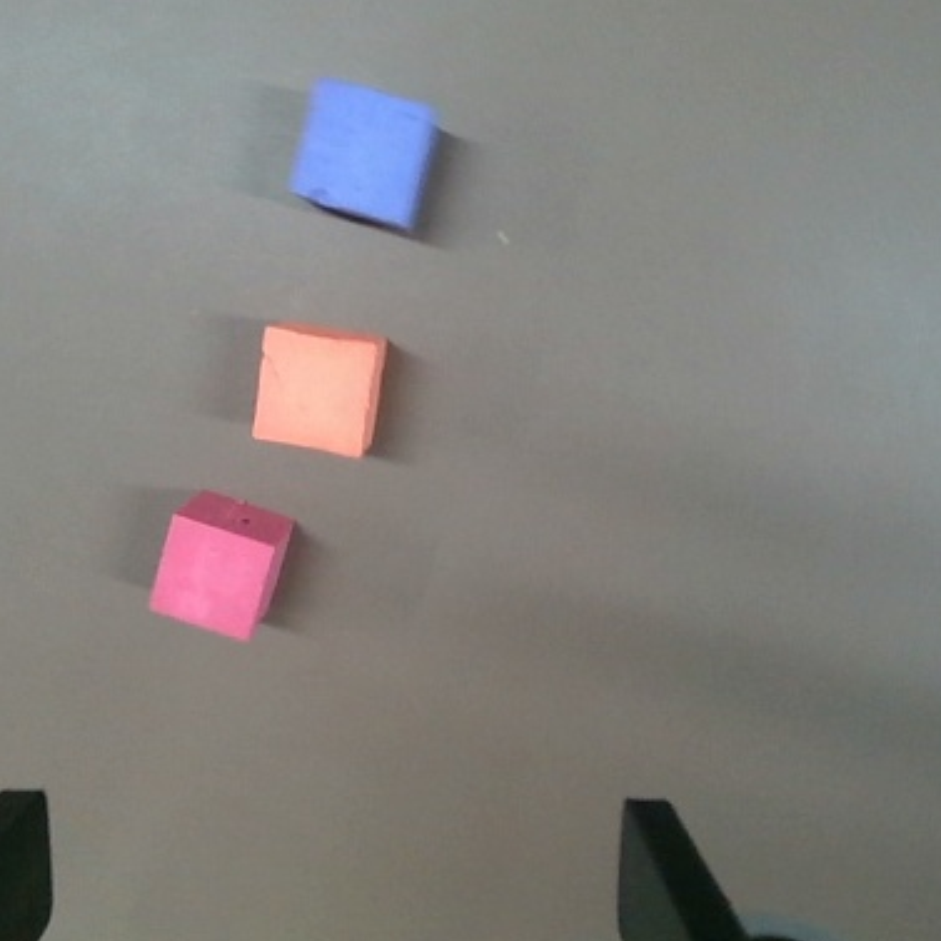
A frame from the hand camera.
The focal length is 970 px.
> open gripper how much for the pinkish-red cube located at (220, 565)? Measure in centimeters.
Maybe 6.6 cm.
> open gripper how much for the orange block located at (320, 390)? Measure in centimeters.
Maybe 6.7 cm.
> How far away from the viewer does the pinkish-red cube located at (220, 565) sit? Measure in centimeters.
Maybe 53.7 cm.
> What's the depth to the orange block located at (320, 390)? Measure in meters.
0.513 m from the camera.
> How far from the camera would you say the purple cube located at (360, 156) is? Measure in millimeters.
It's about 487 mm away.
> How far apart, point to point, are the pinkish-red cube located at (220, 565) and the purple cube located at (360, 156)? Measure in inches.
My estimate is 9.1 in.
